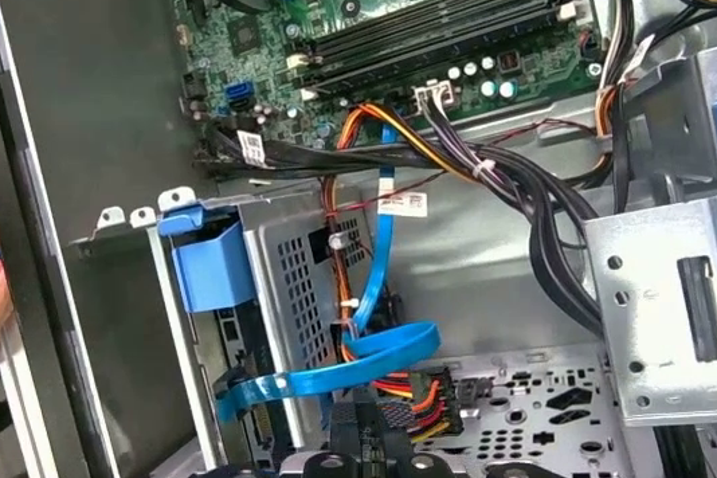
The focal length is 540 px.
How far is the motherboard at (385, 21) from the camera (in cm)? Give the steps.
Physical size ≈ 25.5 cm
Opposite edges: (176, 21), (594, 21)
Size in the image = 594 − 176 = 418 px
Depth = focal length × physical size ÷ size in the image = 540 × 25.5 ÷ 418 = 32.9 cm
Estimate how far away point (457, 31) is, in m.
0.285
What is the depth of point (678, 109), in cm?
16.2
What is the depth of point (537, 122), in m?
0.284
